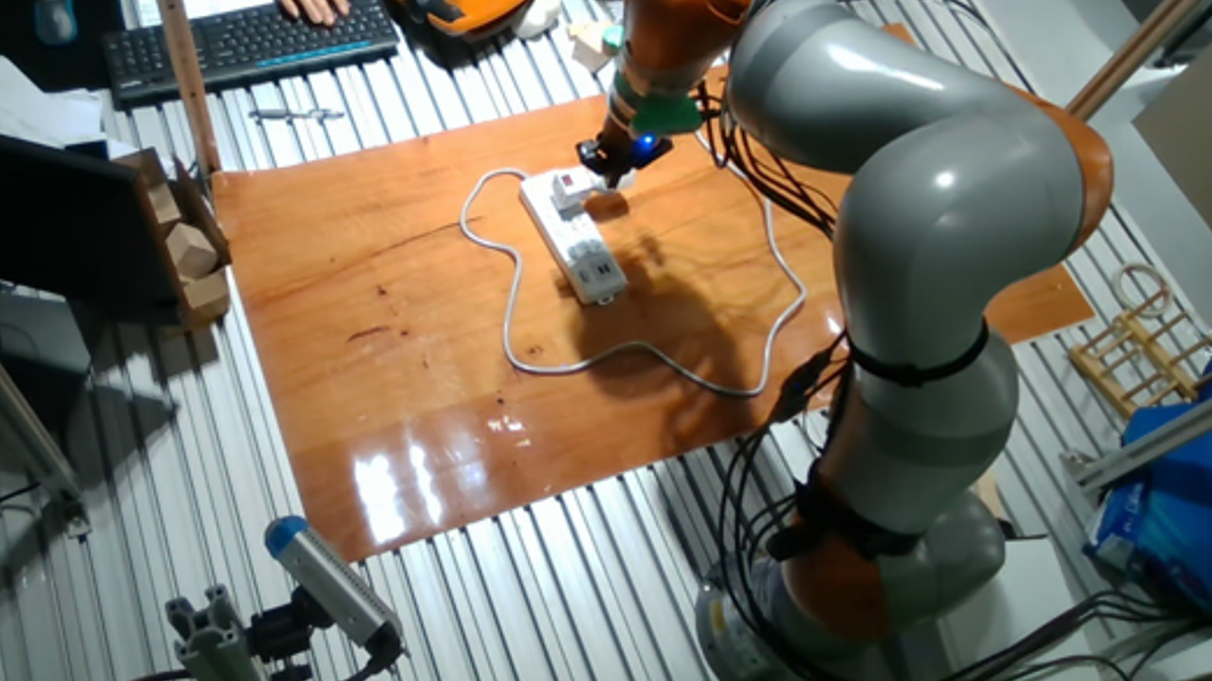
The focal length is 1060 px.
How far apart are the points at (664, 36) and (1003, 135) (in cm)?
37.7
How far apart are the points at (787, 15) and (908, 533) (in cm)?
45.8
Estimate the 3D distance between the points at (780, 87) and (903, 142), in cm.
13.6
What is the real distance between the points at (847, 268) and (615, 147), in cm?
55.3
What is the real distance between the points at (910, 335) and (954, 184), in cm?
12.0
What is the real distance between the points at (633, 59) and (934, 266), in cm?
47.9
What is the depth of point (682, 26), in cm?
102.5
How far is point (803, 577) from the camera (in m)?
0.966
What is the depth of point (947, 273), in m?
0.750
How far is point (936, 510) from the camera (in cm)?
90.0
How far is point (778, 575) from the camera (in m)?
0.995
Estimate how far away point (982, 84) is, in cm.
83.2
